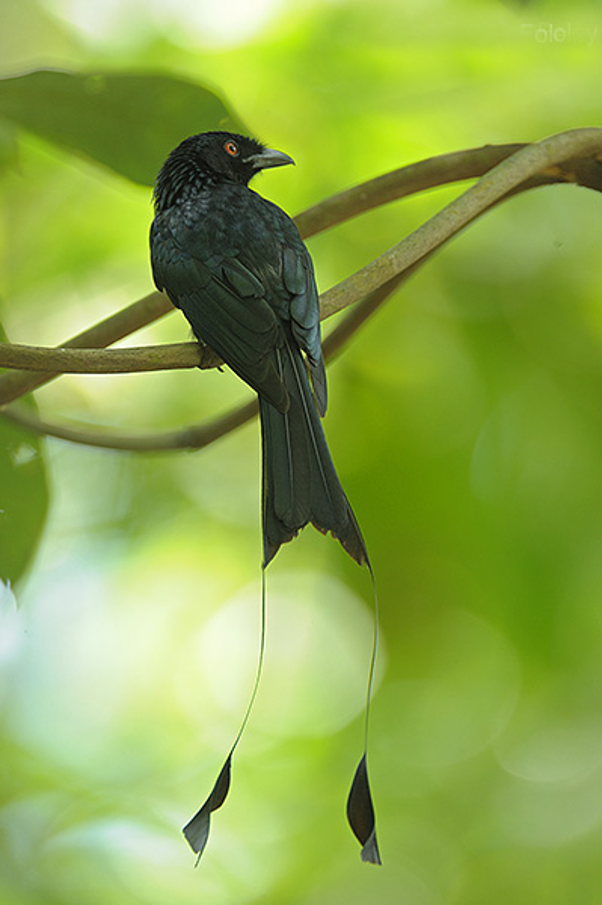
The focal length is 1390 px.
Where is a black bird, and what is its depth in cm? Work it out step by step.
Pixel: (266, 349)
Endpoints: (218, 131), (362, 855)
Apparent size = √((362 − 218)² + (855 − 131)²) = 738 px
Real size ≈ 47.0 cm
Depth = focal length × real size / apparent size = 1390 × 47.0 / 738 = 88.5 cm
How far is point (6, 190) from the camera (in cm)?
117.2
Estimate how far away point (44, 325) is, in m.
1.228
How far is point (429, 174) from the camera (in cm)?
98.2
